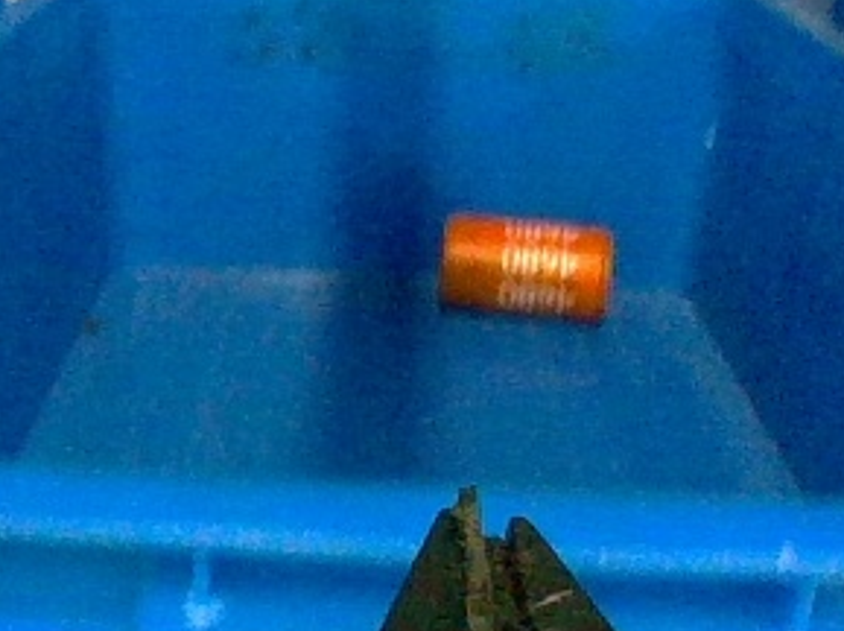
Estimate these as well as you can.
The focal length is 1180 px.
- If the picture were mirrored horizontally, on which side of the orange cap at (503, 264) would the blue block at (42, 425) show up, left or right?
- right
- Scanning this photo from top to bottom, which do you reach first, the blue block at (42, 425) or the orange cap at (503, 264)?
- the orange cap
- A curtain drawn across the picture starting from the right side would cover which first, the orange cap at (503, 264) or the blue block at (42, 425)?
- the orange cap
